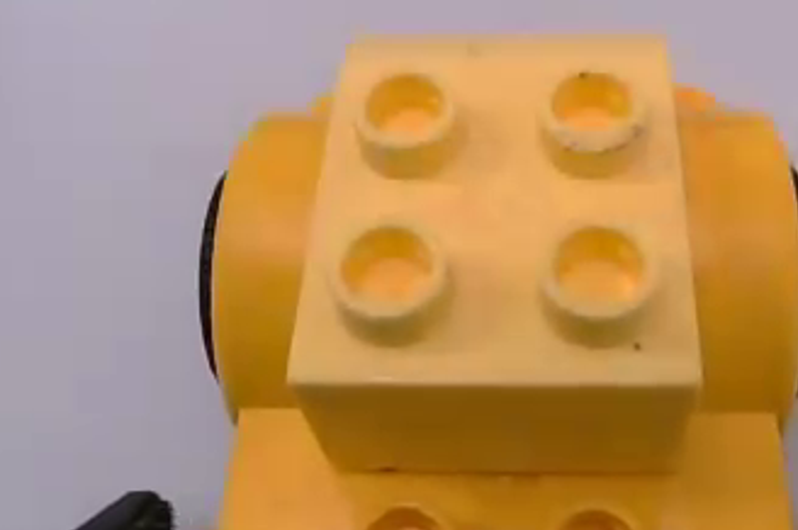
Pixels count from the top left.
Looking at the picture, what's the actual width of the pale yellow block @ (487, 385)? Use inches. Approx. 1.2 in.
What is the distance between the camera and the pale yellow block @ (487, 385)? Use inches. Approx. 2.8 in.
